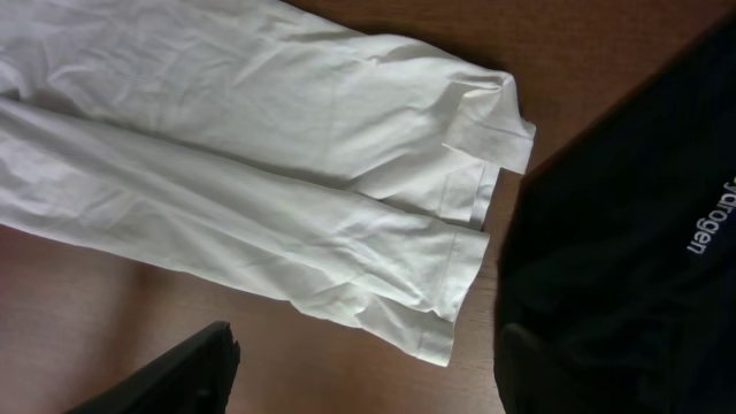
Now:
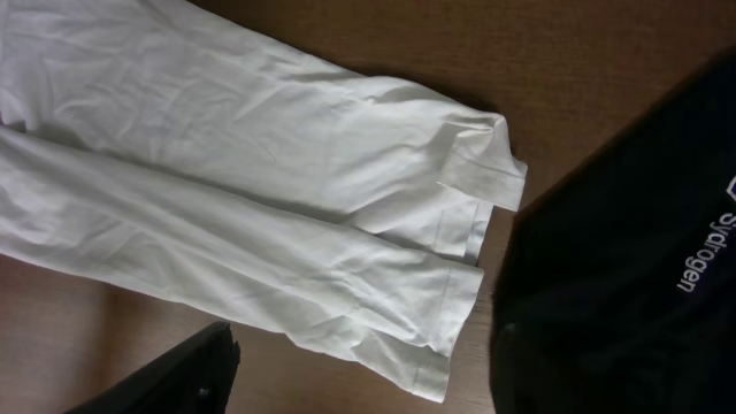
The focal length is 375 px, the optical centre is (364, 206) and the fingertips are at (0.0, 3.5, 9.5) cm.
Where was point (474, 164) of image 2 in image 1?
[481, 126]
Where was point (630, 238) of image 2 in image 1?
[640, 201]
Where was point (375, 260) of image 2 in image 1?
[379, 226]
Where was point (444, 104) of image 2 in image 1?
[450, 62]
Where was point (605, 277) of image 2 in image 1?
[613, 241]
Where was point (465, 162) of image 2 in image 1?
[471, 124]
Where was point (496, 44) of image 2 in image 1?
out of view
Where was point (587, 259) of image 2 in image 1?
[594, 223]
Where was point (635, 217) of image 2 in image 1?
[646, 179]
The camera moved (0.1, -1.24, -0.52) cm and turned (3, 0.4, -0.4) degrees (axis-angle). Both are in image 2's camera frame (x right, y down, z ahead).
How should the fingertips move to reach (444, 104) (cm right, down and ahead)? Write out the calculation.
Same point in image 1: (450, 62)
Lens distortion: small
Without the rotation = (450, 62) rotated by (-3, -0.4, 0.4) degrees = (447, 85)
Disparity in y = 85 - 104 = -19 px
Pixels from centre = 85 - 206 = -121 px
Depth = (focal length × move down - pixels from centre × move ahead) / disparity = (375 × (-1.24) - (-121) × (-0.52)) / (-19) = (-465 - 62.92) / (-19) = -527.92 / (-19) = 27.8 cm
Right of the camera = (x - centre x) × depth / focal length = (444 - 364) × 27.8 / 375 = 5.9 cm
Down from the camera = (y - centre y) × depth / focal length = (104 - 206) × 27.8 / 375 = -7.6 cm
Offset = (right, down, depth) - fingertips = (5.9, -7.6, 27.8) - (0.0, 3.5, 9.5) = (5.9, -11.1, 18.3) cm
Would closing now pinch that exact spot? no
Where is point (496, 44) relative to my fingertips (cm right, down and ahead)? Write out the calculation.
Same point in image 1: out of view, so can't triangulate
Depth by eye ≈ 27.9 cm
Right of the camera ≈ 9.9 cm
Down from the camera ≈ -12.2 cm
Offset = (right, down, depth) - fingertips = (9.9, -12.2, 27.9) - (0.0, 3.5, 9.5) = (9.9, -15.7, 18.4) cm
Would closing now pinch that exact spot? no
